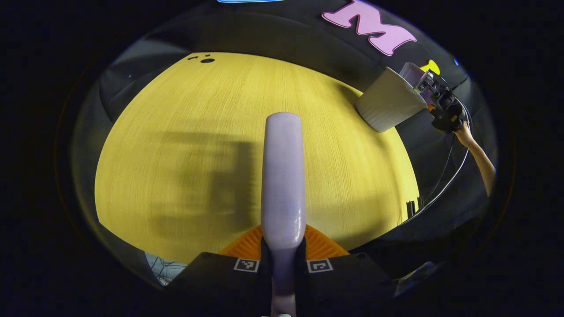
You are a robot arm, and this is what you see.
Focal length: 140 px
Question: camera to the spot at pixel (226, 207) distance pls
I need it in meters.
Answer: ~0.179 m

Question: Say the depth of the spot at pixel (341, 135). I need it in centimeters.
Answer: ~32.2 cm

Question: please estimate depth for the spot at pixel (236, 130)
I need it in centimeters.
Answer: ~23.6 cm

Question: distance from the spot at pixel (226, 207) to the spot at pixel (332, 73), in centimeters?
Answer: ~66.7 cm

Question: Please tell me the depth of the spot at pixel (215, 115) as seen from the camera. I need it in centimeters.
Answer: ~23.4 cm

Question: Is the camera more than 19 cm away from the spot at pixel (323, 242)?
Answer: Nope

